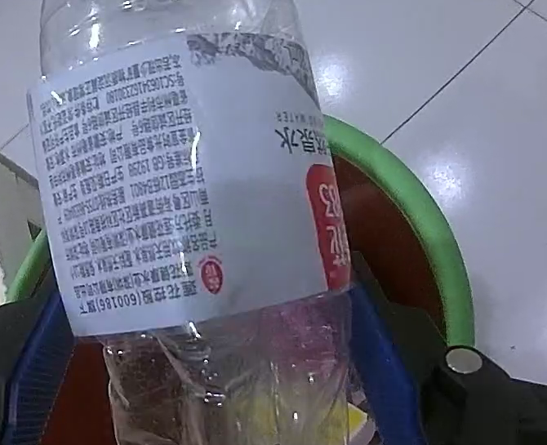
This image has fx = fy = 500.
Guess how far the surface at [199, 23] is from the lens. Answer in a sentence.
The surface at [199, 23] has a depth from the camera of 9.3 centimeters.

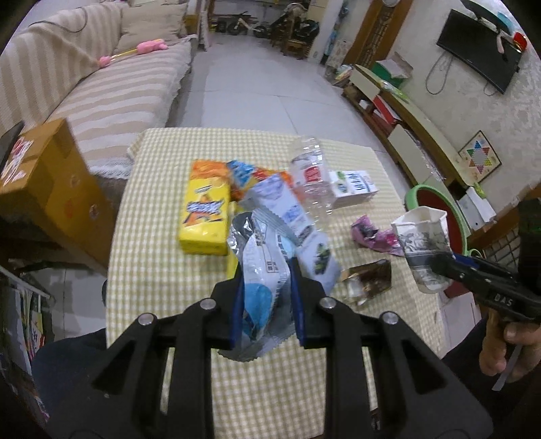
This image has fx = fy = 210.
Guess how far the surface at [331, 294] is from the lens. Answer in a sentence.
The surface at [331, 294] has a depth from the camera of 25.7 centimeters.

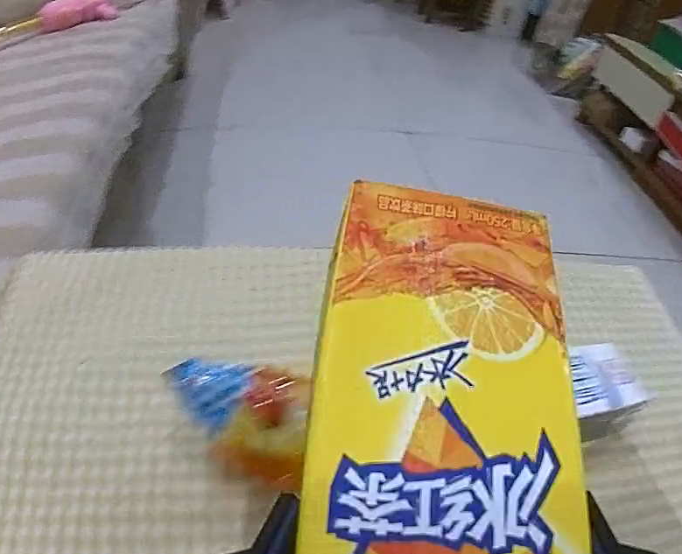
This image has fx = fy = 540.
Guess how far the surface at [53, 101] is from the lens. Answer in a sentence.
The surface at [53, 101] has a depth from the camera of 74.0 centimeters.

